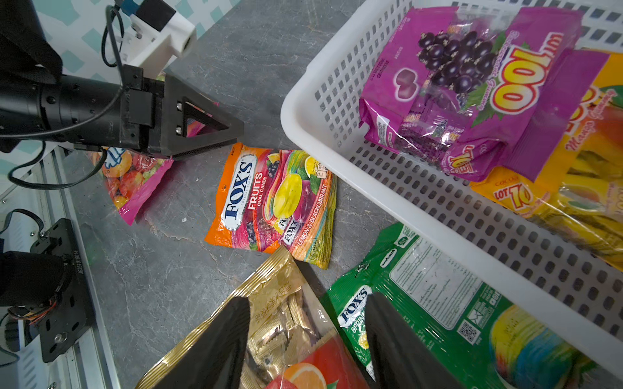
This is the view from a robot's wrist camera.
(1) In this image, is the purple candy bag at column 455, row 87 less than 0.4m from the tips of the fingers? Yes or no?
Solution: yes
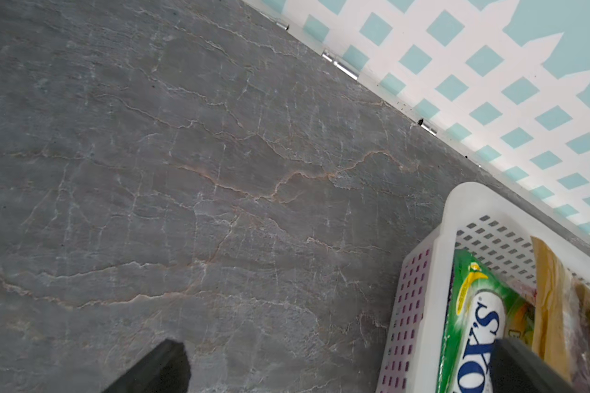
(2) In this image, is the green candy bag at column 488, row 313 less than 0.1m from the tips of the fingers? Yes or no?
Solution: no
